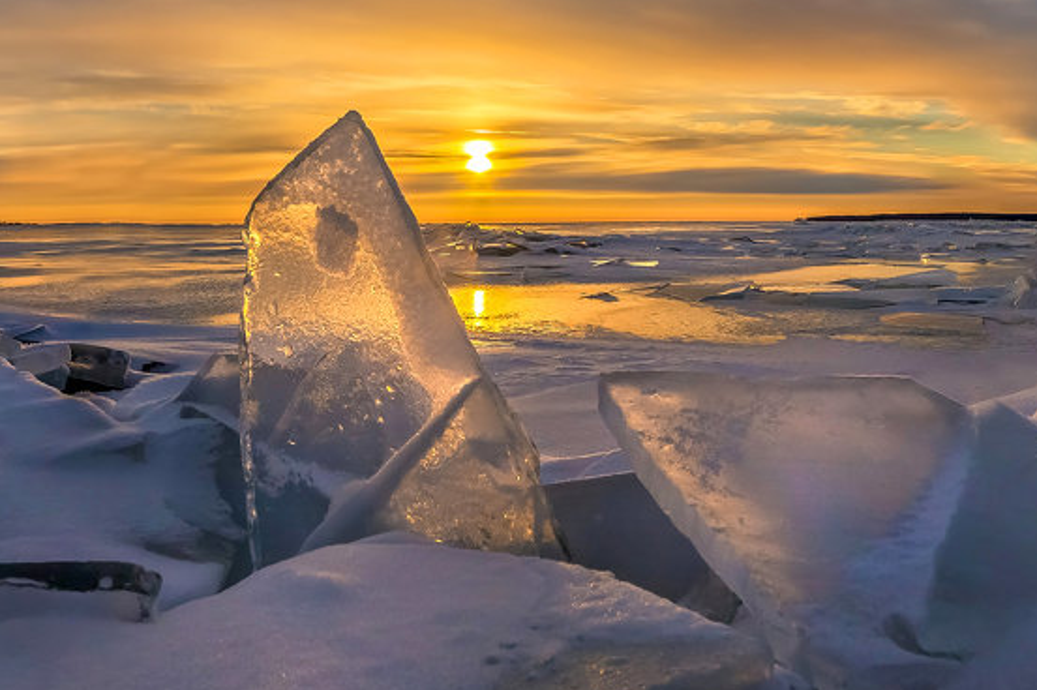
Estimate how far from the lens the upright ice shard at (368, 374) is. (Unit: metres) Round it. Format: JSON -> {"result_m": 2.0}
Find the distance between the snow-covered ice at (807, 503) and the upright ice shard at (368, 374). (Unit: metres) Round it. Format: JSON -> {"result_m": 0.7}
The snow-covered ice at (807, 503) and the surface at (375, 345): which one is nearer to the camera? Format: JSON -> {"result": "snow-covered ice at (807, 503)"}
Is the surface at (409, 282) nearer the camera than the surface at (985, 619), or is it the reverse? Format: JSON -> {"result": "surface at (985, 619)"}
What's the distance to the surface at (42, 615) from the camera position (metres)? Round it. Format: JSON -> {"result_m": 1.5}
